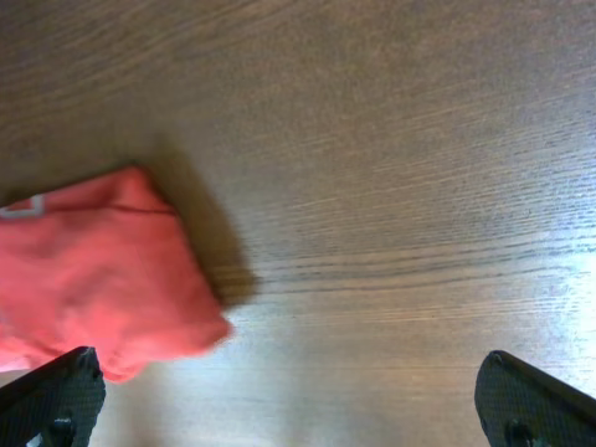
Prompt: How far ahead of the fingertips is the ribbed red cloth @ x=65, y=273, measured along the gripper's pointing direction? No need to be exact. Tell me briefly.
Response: About 16 cm, forward only.

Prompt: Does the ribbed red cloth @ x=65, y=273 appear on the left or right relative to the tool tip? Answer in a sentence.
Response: I'm going with left.

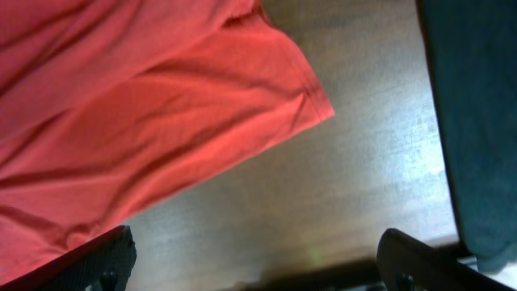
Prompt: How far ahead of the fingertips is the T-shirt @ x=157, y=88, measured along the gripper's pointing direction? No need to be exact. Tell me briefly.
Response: About 20 cm, forward only.

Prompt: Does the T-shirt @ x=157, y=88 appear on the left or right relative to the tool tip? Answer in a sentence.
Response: I'm going with left.

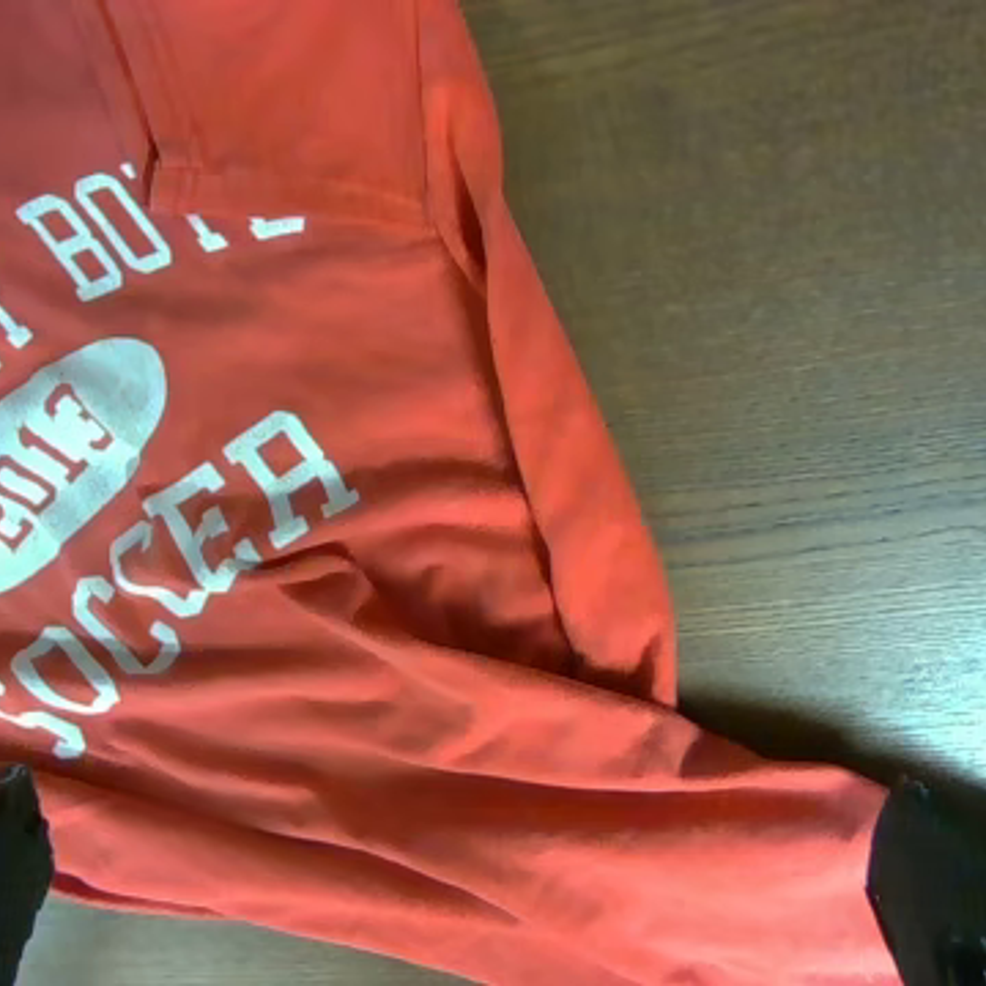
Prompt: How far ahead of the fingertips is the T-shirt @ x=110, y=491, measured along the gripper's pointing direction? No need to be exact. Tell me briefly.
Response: About 25 cm, forward only.

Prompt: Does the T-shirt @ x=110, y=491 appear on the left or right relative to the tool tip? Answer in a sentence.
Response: I'm going with left.

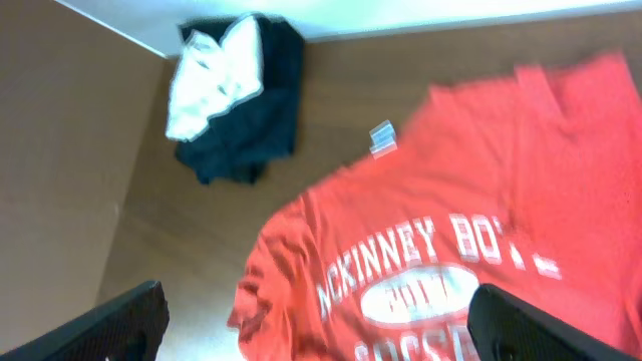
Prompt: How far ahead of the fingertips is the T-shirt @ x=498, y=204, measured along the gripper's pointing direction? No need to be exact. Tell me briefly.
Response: About 24 cm, forward only.

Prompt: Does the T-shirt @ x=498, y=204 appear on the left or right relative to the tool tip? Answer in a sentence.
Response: I'm going with right.

